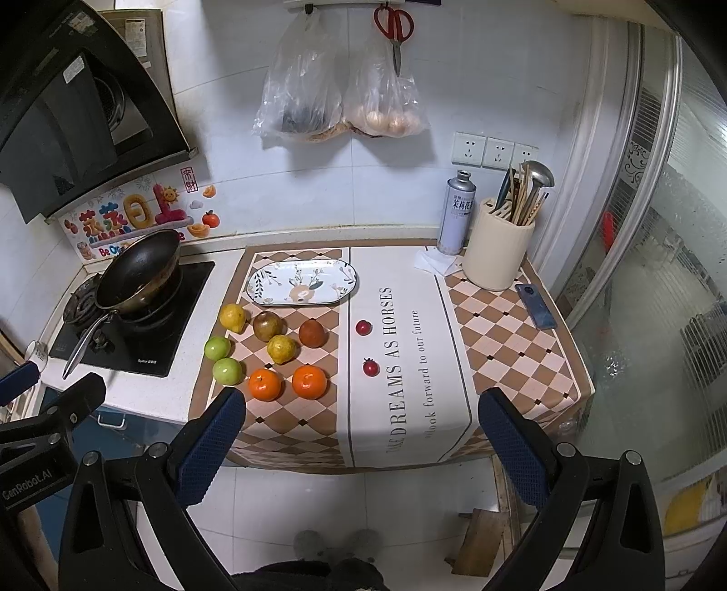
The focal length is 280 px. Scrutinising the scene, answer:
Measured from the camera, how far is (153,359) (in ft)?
1.773

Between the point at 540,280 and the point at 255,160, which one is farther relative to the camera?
the point at 540,280

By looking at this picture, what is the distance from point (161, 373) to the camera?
519 millimetres

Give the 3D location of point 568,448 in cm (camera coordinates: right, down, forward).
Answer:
(6.4, 4.3, 6.1)

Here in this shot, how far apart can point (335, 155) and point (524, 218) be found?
0.487 meters

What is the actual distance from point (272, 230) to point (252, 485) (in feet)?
3.502

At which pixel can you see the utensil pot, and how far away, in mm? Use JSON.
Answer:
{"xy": [495, 255], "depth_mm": 605}

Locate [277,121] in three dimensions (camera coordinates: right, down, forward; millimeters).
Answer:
(-166, -371, 449)

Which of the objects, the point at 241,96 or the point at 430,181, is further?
the point at 430,181

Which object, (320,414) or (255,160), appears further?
(255,160)

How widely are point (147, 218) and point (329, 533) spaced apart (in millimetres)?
1368

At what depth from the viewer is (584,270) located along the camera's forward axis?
0.648 m

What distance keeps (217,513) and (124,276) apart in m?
1.063

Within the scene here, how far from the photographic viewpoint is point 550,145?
0.566 m

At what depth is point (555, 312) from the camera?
620mm

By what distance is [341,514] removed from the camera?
3.068 feet

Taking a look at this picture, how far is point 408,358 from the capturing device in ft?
1.832

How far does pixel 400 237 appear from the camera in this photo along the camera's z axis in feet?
2.713
